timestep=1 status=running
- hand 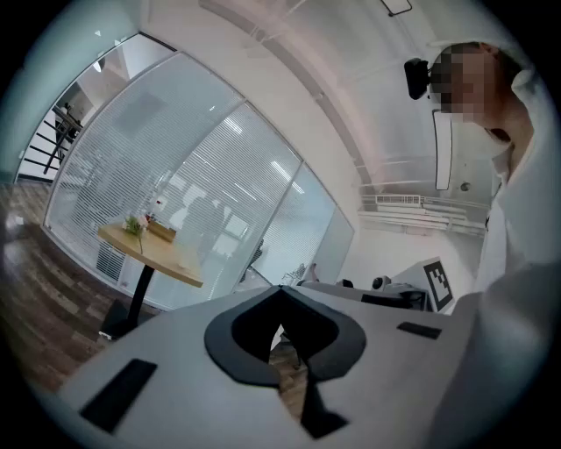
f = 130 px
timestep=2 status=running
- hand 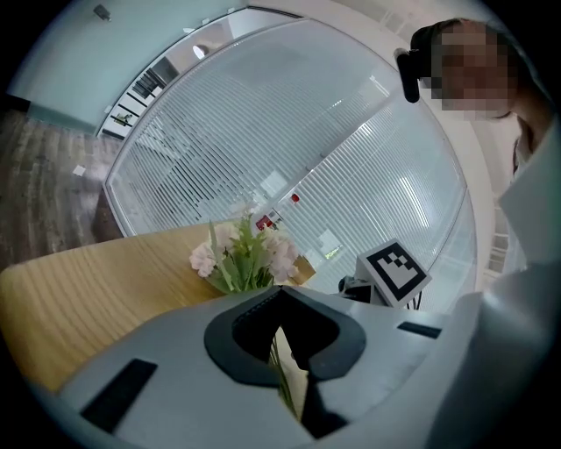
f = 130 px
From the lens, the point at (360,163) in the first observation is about 8 ft away.
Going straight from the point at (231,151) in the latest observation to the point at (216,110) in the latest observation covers 1 ft.
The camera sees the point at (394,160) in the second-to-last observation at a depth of 6 ft.
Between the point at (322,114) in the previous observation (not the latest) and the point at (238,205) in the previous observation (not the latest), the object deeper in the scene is the point at (322,114) in the previous observation (not the latest).
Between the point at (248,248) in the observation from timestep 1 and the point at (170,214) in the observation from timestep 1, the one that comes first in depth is the point at (170,214) in the observation from timestep 1.
